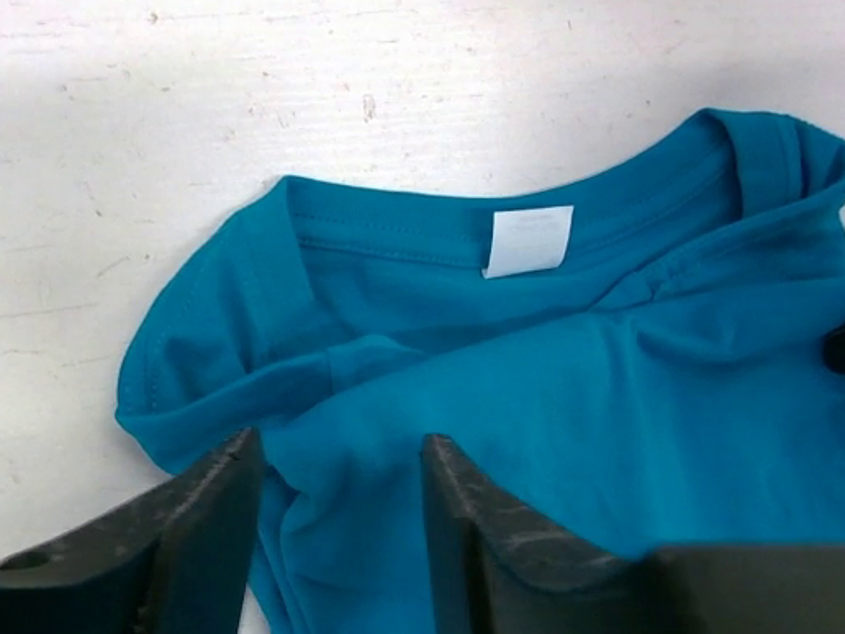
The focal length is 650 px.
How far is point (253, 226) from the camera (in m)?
0.18
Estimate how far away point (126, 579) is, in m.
0.07
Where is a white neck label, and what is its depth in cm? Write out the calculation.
Position in the image: (526, 243)
Endpoints: (492, 245), (569, 238)
Apparent size = sqrt((569 - 492)^2 + (245 - 238)^2) = 77 px
Actual size ≈ 2.5 cm
Distance = focal length * actual size / apparent size = 650 * 2.5 / 77 = 21.1 cm
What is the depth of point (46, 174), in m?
0.19
